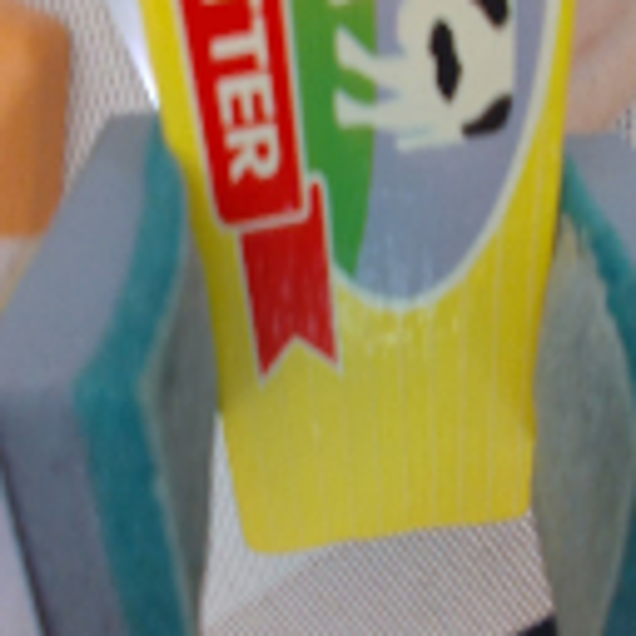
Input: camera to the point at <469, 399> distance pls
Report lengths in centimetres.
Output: About 7.7 centimetres.
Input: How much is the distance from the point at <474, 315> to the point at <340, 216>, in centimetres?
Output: About 1.9 centimetres.
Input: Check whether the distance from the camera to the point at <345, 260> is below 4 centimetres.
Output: No.
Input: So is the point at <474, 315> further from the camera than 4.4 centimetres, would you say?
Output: Yes.
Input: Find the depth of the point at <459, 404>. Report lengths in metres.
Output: About 0.078 metres.
